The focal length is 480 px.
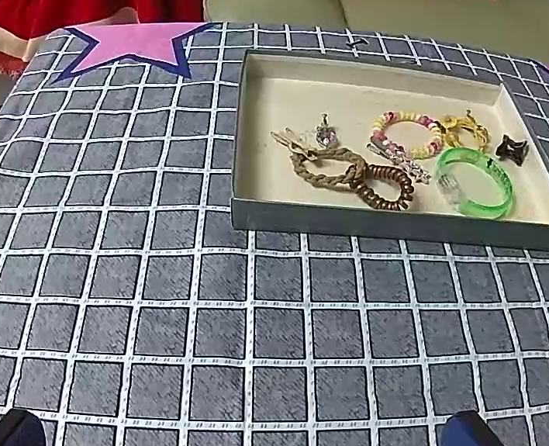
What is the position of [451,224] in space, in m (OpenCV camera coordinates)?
(0.135, -0.001, 0.349)

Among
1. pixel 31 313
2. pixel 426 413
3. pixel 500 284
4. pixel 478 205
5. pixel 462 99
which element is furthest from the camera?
pixel 462 99

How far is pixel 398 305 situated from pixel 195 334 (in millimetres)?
143

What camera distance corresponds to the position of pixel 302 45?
0.547 m

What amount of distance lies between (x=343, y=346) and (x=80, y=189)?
0.810 ft

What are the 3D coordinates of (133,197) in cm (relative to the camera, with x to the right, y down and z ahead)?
(-11.3, -2.2, 37.6)

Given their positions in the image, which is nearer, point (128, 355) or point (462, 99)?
point (128, 355)

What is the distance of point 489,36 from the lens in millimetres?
843

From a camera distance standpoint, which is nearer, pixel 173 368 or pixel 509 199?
pixel 173 368

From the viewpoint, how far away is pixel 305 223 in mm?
353

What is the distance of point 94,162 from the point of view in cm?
40.1

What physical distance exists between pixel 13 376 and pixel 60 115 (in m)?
0.269

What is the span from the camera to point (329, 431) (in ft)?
0.884

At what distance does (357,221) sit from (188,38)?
0.339m

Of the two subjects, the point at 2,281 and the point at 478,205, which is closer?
the point at 2,281

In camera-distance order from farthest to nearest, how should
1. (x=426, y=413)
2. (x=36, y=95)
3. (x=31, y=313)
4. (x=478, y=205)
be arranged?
(x=36, y=95) → (x=478, y=205) → (x=31, y=313) → (x=426, y=413)

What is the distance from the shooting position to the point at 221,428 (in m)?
0.266

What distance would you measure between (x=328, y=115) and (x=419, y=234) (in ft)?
0.518

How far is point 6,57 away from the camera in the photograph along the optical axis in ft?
2.979

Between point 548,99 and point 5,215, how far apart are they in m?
0.630

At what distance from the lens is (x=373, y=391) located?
0.944 ft

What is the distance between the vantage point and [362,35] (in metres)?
0.575

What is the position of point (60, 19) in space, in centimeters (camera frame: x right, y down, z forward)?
(-43.6, -44.1, 87.1)
